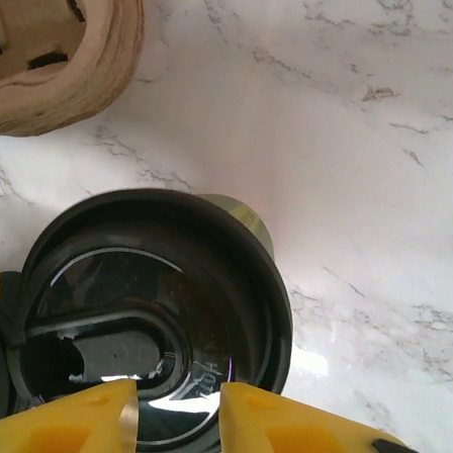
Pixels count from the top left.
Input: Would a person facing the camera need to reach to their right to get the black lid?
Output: yes
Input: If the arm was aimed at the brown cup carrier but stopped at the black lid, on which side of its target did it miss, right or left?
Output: right
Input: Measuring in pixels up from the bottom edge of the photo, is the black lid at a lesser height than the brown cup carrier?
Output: yes
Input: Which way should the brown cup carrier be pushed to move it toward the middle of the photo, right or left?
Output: right
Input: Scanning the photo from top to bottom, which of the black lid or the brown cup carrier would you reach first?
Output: the brown cup carrier
